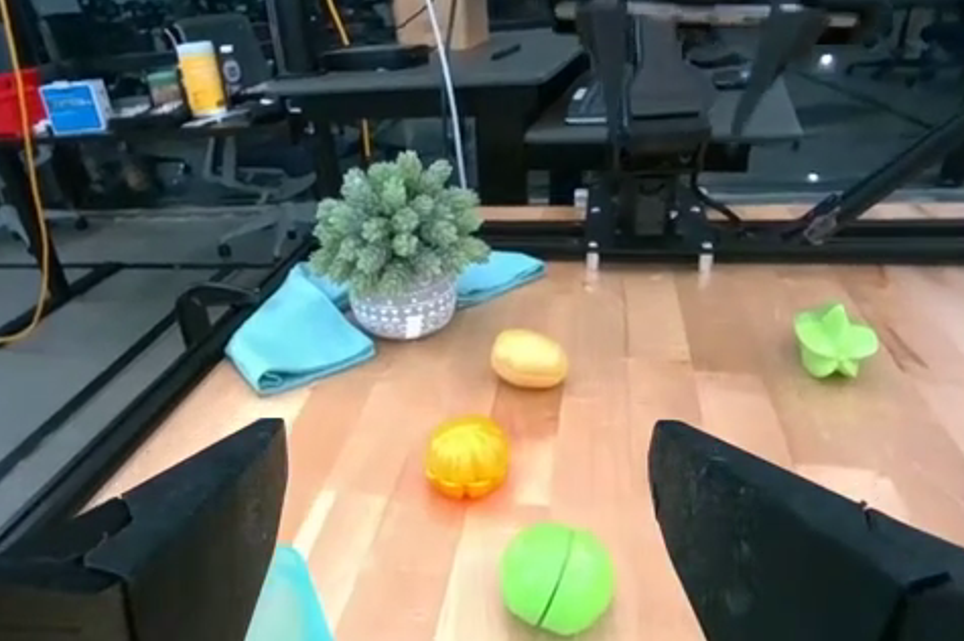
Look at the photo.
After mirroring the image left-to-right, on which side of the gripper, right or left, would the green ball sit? left
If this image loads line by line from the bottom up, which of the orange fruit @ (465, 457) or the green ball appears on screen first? the green ball
